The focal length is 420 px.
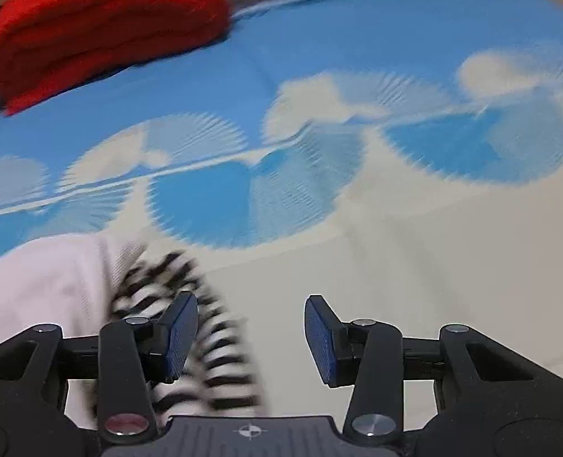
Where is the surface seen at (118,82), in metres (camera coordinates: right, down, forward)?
(-0.335, -0.300, 0.782)

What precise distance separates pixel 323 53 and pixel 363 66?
9.5cm

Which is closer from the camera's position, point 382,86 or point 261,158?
point 261,158

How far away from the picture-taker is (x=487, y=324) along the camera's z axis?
0.283 meters

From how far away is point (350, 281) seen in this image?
339 millimetres

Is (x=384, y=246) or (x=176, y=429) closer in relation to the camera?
(x=176, y=429)

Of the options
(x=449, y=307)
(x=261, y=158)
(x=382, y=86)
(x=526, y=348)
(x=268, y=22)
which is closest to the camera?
(x=526, y=348)

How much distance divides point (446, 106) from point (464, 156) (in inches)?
4.36

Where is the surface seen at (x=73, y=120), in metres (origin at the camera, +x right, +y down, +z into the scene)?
(-0.384, -0.198, 0.690)

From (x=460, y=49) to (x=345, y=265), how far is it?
0.496 m

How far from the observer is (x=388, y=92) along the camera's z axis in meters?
0.552

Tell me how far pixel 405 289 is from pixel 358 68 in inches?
16.45

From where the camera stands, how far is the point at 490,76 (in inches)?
21.38

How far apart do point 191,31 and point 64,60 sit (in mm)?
288

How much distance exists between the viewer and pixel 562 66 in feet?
1.760

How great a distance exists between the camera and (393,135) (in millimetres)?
474

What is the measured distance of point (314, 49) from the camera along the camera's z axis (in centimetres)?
70.5

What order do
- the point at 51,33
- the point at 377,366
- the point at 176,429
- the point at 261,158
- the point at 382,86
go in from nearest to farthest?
the point at 176,429
the point at 377,366
the point at 261,158
the point at 382,86
the point at 51,33

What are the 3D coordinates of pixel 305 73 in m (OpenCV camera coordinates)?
(0.041, -0.244, 0.633)

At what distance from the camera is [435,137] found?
458 mm

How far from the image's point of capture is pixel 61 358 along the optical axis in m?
0.079

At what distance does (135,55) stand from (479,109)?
687 millimetres

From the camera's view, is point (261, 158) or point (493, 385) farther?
point (261, 158)
